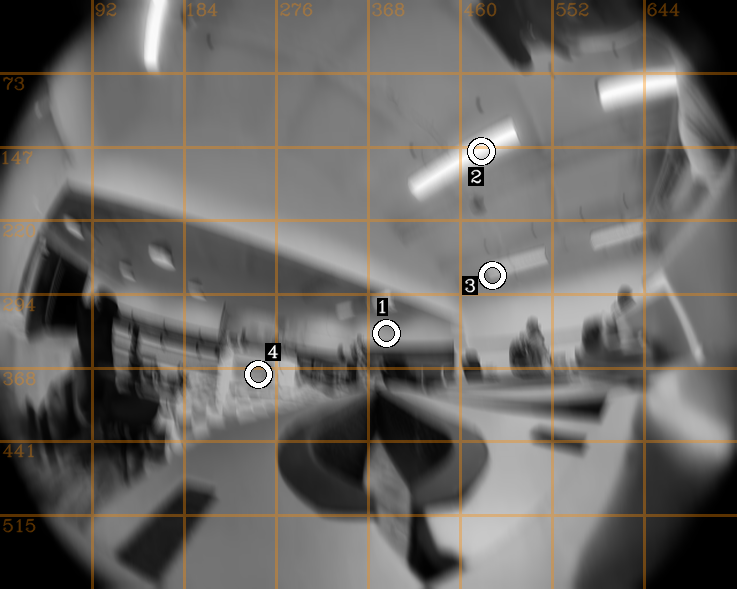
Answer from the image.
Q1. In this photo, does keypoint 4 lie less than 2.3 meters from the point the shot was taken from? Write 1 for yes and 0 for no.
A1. 1

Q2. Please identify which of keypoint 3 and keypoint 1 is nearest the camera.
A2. Keypoint 3.

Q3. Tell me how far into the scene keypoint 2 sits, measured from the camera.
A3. 1.16 meters.

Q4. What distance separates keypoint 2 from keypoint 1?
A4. 5.80 meters.

